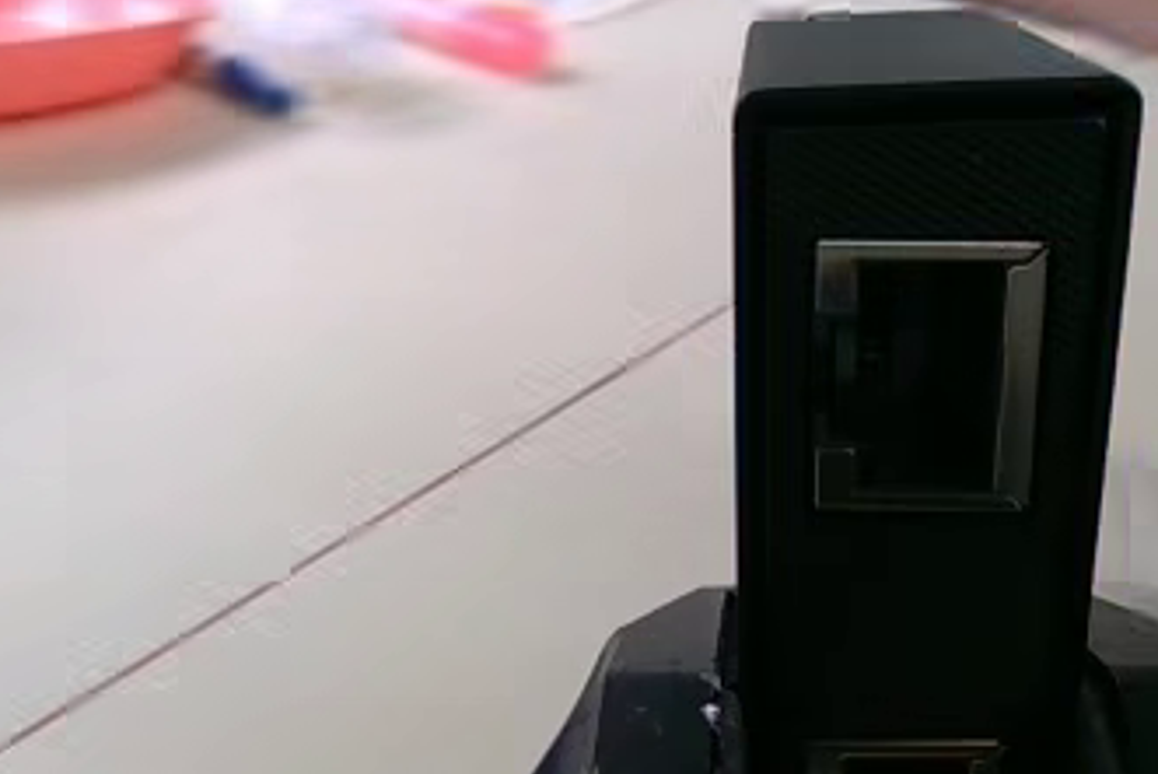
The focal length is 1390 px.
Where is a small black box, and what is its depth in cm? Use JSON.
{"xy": [935, 166], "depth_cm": 7.2}
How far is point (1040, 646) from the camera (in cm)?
7.9
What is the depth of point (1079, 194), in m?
0.072
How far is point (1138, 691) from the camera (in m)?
0.076
